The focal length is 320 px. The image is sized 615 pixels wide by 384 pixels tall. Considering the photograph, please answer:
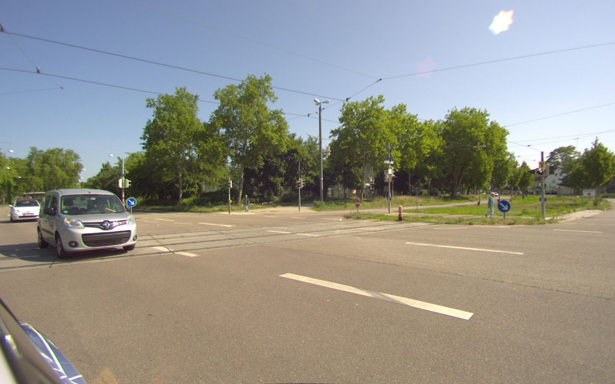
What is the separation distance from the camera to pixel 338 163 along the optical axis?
51222mm

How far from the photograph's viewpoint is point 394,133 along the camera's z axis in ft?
132

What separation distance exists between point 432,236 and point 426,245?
8.02 feet

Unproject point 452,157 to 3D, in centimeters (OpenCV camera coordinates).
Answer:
(2608, -563, 5563)

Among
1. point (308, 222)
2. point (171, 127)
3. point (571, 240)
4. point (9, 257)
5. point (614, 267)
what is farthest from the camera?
point (171, 127)

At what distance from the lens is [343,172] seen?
164 ft

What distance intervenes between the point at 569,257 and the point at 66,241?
12.0 m

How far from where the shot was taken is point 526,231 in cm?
1198

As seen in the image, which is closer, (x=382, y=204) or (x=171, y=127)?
(x=171, y=127)

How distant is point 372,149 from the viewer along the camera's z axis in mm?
36726

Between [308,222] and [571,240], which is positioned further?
[308,222]

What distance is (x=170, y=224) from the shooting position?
1713 cm

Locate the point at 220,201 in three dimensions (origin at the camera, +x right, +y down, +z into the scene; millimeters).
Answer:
(-10772, 1346, 42062)

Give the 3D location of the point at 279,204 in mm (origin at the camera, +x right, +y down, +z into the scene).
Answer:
(-2909, 1678, 39758)

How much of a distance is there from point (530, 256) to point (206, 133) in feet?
135

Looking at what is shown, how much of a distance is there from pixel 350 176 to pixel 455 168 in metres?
23.0

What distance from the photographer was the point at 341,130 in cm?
4113

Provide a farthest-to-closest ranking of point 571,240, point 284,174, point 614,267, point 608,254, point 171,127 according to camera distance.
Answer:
point 284,174 > point 171,127 > point 571,240 > point 608,254 > point 614,267

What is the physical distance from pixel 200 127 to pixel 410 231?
36084 millimetres

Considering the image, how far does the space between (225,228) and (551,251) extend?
1210 centimetres

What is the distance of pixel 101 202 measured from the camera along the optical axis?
10.8 meters

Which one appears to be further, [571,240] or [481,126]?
[481,126]

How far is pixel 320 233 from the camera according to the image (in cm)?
1232
